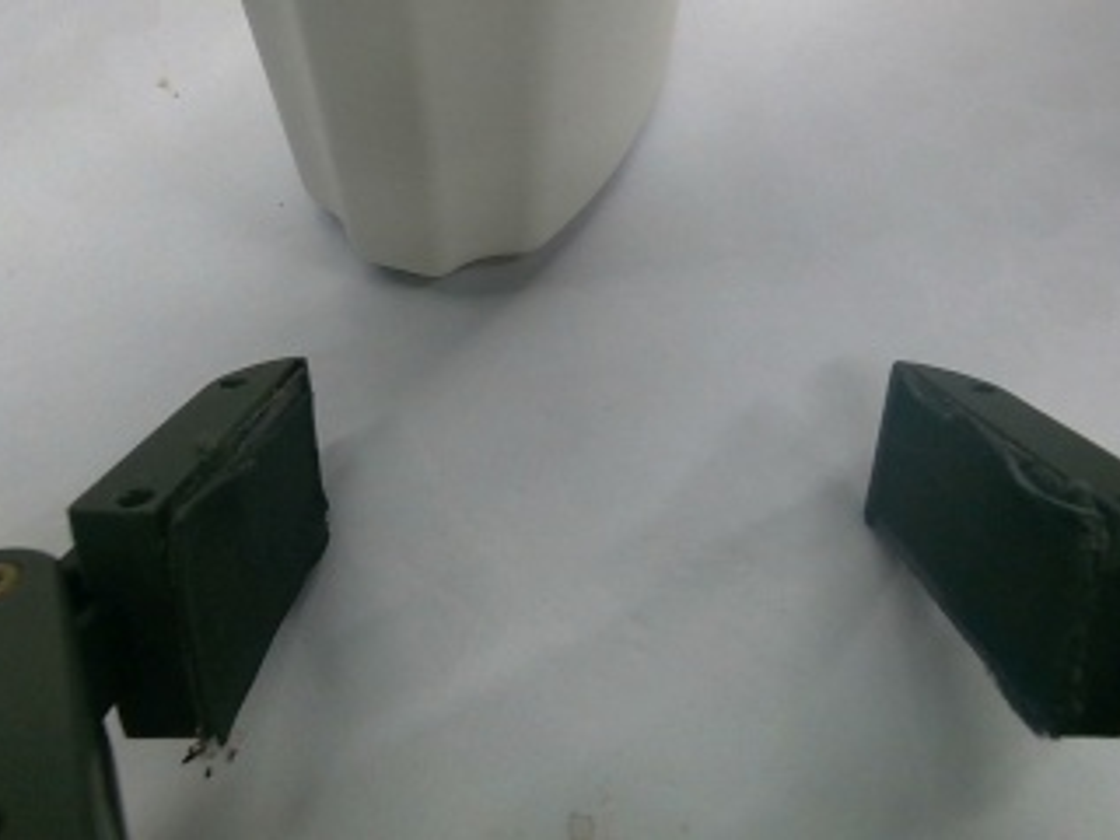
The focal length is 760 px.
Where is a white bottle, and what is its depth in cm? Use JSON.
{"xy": [463, 106], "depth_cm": 9.2}
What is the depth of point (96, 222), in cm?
12.5
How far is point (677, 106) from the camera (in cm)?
13.9
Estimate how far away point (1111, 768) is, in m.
0.09
